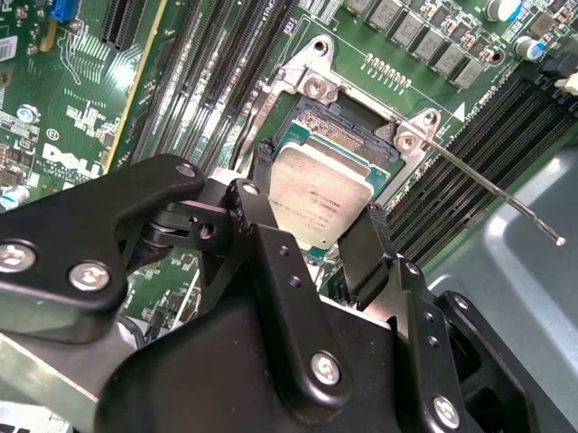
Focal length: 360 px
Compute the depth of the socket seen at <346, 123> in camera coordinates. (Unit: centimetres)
15.0
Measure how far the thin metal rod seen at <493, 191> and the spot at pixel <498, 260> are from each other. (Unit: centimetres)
7.1
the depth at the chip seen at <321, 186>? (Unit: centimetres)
14.3
